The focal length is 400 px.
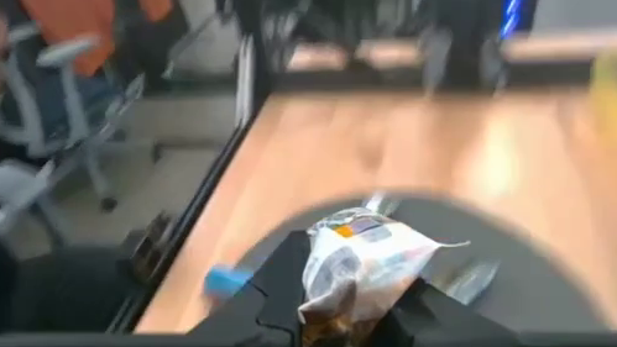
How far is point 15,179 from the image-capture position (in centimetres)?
87.8

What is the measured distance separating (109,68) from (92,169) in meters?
0.86

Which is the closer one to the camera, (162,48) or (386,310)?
(386,310)

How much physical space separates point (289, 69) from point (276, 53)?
48 mm

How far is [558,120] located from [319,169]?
1.130 feet

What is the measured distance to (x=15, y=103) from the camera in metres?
1.59

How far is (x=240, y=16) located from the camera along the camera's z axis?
0.69m

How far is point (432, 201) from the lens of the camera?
49.4cm

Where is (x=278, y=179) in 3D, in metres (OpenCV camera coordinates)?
(-0.044, 0.009, 0.580)

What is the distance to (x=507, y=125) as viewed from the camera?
1.930 ft

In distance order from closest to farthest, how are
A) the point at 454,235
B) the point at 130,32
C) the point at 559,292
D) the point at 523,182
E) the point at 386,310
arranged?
the point at 386,310
the point at 559,292
the point at 454,235
the point at 523,182
the point at 130,32

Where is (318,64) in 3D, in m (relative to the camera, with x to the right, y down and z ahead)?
(0.018, -0.213, 0.793)

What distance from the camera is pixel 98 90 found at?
1.88 meters

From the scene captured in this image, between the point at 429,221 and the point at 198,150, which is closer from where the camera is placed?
the point at 429,221

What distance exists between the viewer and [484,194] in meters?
0.50

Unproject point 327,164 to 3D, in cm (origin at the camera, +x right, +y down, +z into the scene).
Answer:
(2.6, -1.2, 58.7)

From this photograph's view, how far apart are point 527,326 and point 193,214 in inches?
16.09

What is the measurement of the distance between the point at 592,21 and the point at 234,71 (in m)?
2.66

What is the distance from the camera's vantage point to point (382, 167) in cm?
56.4

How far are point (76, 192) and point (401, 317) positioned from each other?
234.5cm

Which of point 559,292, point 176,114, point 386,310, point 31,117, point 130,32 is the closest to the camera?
point 386,310

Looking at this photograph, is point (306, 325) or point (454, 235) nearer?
point (306, 325)

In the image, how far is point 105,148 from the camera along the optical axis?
2.24 meters
